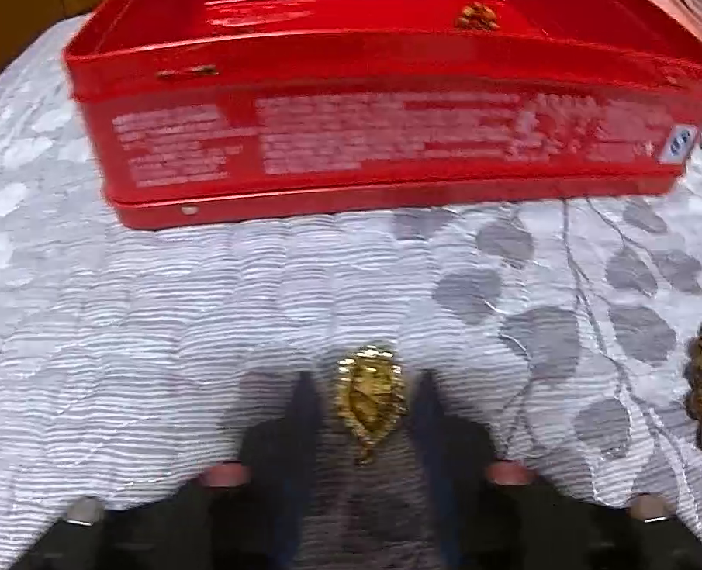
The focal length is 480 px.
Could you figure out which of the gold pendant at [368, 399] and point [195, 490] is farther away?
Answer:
the gold pendant at [368, 399]
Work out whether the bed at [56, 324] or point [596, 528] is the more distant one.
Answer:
the bed at [56, 324]
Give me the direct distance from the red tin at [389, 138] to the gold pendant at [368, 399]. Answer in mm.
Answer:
77 millimetres
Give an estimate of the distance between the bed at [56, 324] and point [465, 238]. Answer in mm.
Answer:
140 millimetres
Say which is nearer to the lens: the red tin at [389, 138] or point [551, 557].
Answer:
point [551, 557]
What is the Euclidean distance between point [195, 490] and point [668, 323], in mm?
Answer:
154 millimetres
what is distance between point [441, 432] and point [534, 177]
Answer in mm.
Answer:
110 millimetres
